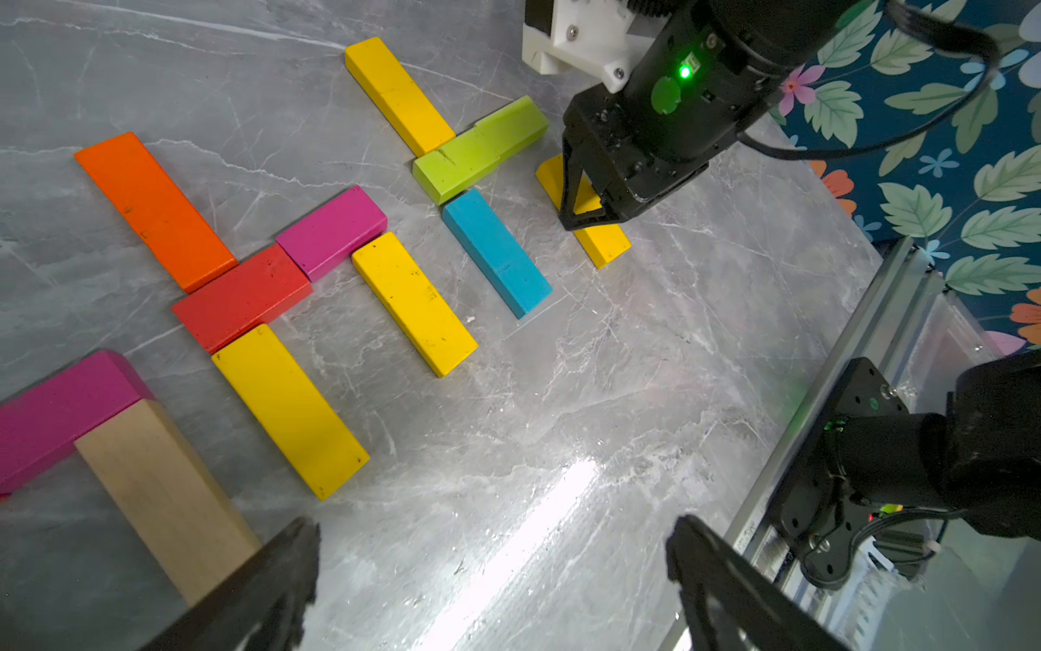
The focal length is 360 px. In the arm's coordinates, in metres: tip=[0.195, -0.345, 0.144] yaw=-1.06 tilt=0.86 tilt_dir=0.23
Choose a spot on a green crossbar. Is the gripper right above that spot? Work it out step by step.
Green crossbar: at (484, 145)
Where the gripper would land: (435, 496)
Offset right in the picture ≈ 0.020 m
Offset up in the picture ≈ 0.227 m
Picture right, in the arm's axes = (cos(yaw), sin(yaw)) = (cos(-1.06), sin(-1.06)) = (0.489, -0.872)
Picture up, in the arm's axes = (-sin(yaw), cos(yaw)) = (0.872, 0.489)
Move = offset right · picture right + offset up · picture up = 0.020 · (0.489, -0.872) + 0.227 · (0.872, 0.489) = (0.208, 0.094) m
Target = tip + move = (0.195, -0.345) + (0.208, 0.094) = (0.403, -0.251) m
Length of the move = √(0.208² + 0.094²) = 0.228 m
Lined up (within 0.02 m)? 0.228 ≥ 0.02, so no
